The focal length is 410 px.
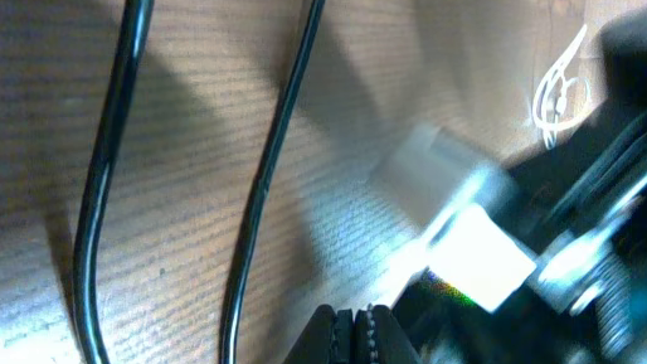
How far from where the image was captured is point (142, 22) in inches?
4.20

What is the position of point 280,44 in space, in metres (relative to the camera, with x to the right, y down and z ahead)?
(-0.015, -0.048, 0.145)

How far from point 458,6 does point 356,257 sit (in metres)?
0.18

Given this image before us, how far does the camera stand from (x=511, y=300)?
0.14m

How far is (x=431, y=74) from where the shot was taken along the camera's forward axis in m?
0.24

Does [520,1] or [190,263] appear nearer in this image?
[190,263]

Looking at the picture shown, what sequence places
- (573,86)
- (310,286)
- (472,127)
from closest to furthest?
(310,286)
(472,127)
(573,86)

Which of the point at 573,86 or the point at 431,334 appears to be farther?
the point at 573,86

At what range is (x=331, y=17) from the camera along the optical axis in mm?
164

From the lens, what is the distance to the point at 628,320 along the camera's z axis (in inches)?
4.92

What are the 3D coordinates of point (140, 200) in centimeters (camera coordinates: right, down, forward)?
(-4.9, 0.5, 11.3)

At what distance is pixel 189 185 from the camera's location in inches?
4.89

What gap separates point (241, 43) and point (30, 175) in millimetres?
69

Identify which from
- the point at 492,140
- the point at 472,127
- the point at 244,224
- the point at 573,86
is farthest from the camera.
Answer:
the point at 573,86

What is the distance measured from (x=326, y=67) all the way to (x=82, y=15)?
3.56 inches

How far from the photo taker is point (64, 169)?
98 millimetres

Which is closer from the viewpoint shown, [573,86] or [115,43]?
[115,43]

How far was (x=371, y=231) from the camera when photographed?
21.3 cm

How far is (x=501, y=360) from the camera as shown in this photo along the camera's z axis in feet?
0.43

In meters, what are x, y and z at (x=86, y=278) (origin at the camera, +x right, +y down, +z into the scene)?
(-0.058, 0.024, 0.104)

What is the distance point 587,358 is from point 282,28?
14.6cm

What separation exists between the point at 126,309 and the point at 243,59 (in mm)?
81

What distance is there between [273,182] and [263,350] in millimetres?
66
